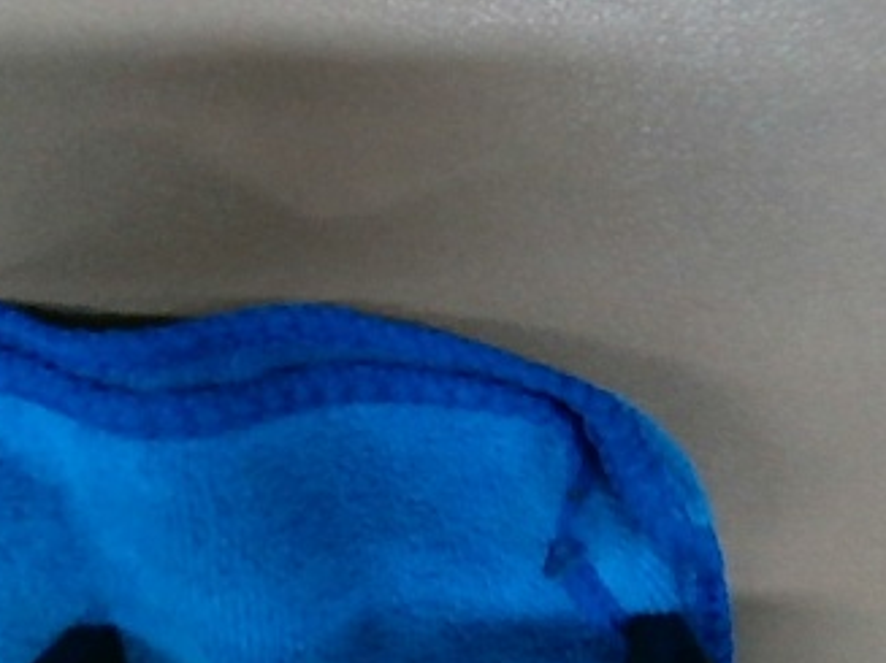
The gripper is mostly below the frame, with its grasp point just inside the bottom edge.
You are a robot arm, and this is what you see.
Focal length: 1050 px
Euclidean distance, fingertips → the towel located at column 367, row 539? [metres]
0.032 m.

